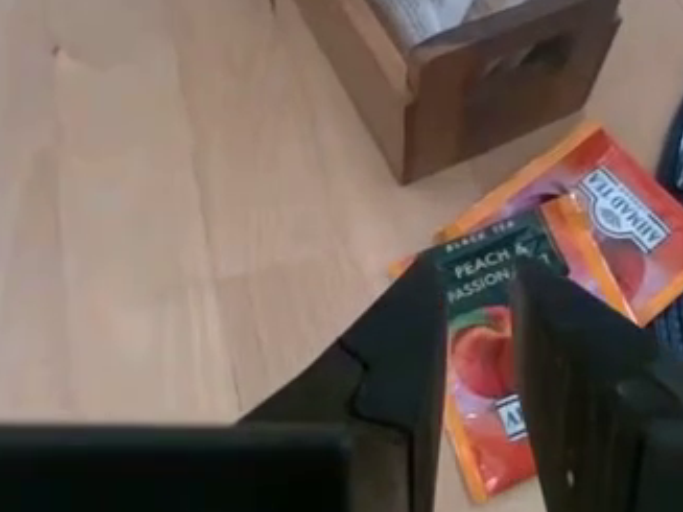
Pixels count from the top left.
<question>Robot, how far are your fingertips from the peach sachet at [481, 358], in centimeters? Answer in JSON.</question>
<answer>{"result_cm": 10.3}</answer>
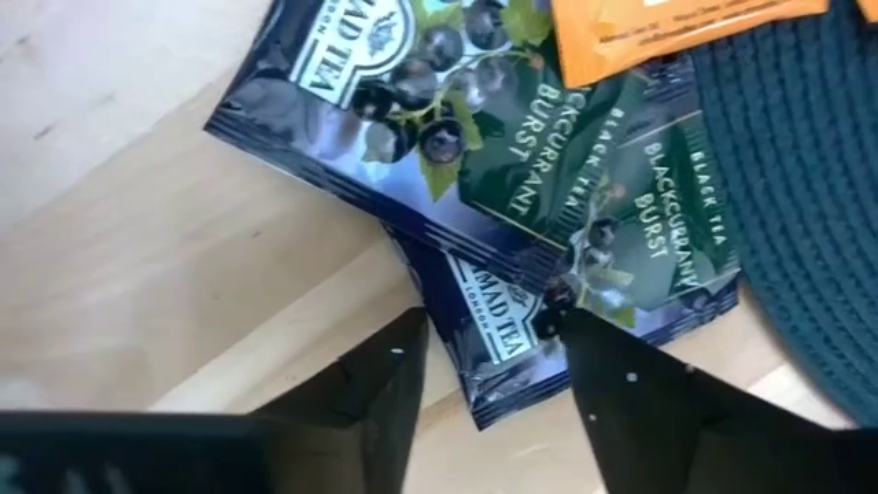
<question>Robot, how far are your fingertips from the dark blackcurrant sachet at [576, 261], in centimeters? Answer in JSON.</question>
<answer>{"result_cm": 3.2}</answer>
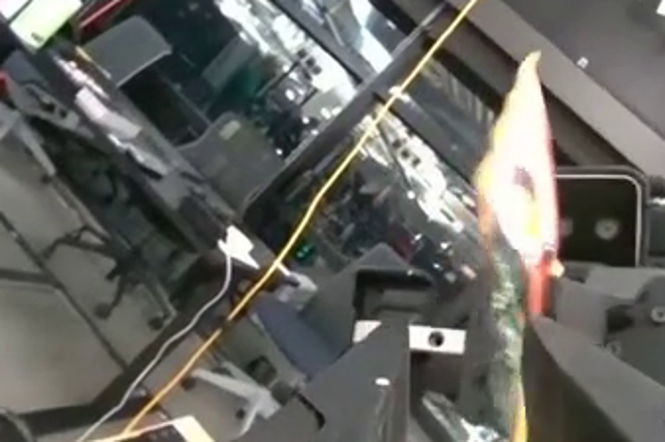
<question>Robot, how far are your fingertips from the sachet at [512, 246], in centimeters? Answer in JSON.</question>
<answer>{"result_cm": 2.4}</answer>
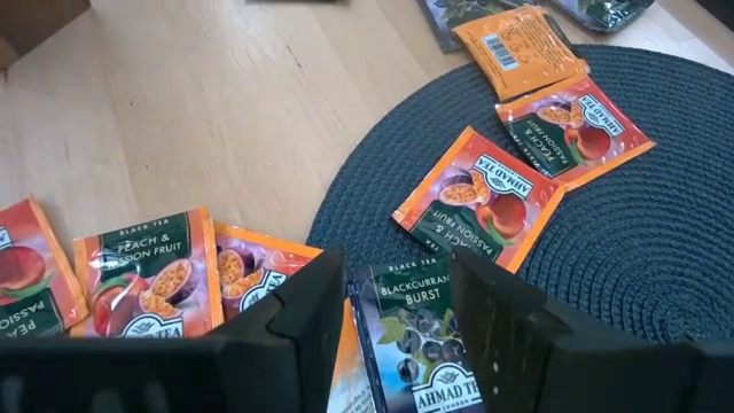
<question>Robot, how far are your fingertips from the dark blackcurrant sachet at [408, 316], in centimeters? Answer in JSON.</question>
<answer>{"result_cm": 6.5}</answer>
